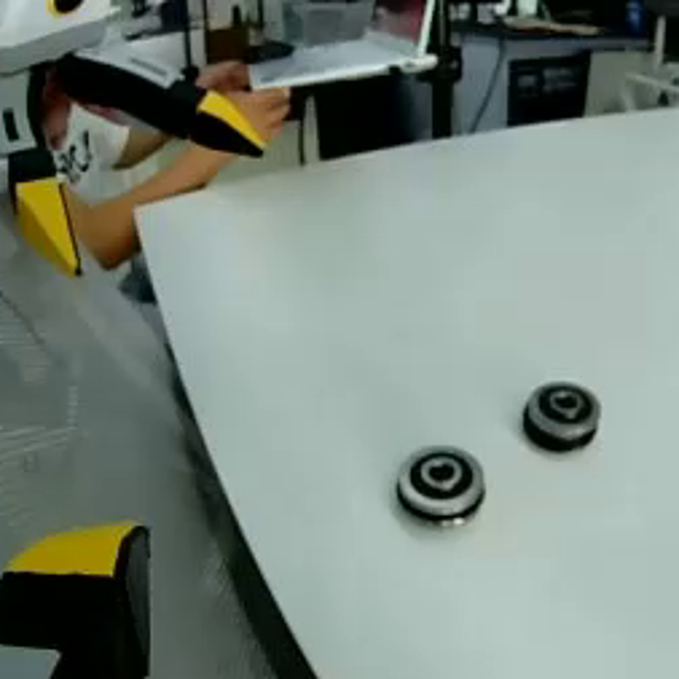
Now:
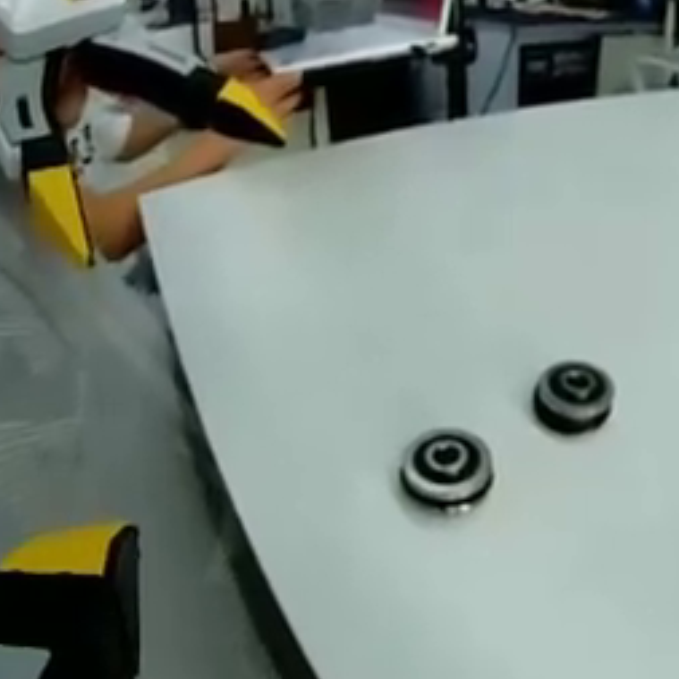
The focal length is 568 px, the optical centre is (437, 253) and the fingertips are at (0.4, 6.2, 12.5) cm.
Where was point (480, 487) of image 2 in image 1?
[472, 502]
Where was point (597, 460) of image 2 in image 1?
[584, 477]
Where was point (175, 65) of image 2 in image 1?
[156, 79]
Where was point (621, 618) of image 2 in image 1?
[610, 629]
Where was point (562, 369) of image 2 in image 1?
[551, 389]
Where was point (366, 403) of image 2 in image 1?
[357, 420]
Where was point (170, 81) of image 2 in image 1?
[152, 95]
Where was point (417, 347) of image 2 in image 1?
[409, 365]
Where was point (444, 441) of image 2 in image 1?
[438, 458]
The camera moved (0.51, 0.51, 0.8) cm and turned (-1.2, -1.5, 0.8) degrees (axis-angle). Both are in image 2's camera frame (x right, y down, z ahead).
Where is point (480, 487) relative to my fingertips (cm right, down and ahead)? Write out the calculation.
In image 1: (472, 502)
Lens distortion: large, but it has little effect on this depth
With the camera's turn undone = (472, 502) rotated by (1.2, 1.5, -0.8) degrees = (490, 488)
Shift in x = 490 - 480 = 10 px
Pixels from centre = 490 - 437 = 53 px
Depth = (focal length × move right - pixels from centre × move ahead) / shift = (568 × 0.51 - 53 × 0.8) / 10 = (289.68 - 42.4) / 10 = 247.28 / 10 = 24.7 cm
Right of the camera ≈ 2.0 cm
Down from the camera ≈ 10.9 cm
From the fingertips = (right, down, depth) - fingertips = (2.0, 10.9, 24.7) - (0.4, 6.2, 12.5) = (1.6, 4.7, 12.2) cm
Between the fingers? no
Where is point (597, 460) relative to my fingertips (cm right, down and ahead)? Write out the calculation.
In image 1: (584, 477)
Lens distortion: too large to triangulate
Depth ≈ 26.9 cm
Right of the camera ≈ 8.2 cm
Down from the camera ≈ 10.6 cm
From the fingertips = (right, down, depth) - fingertips = (8.2, 10.6, 26.9) - (0.4, 6.2, 12.5) = (7.8, 4.4, 14.4) cm
Between the fingers? no
